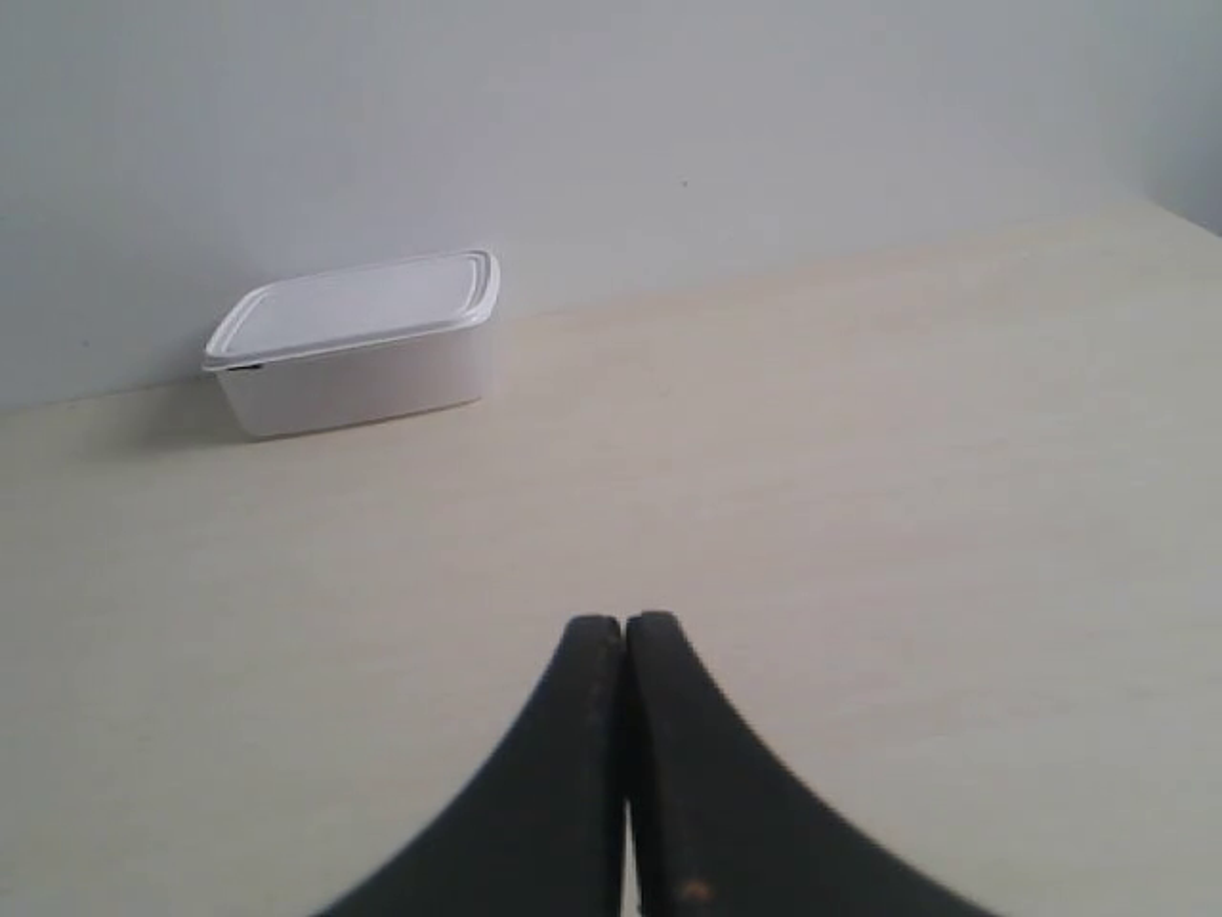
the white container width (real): 176 millimeters
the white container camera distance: 578 millimeters
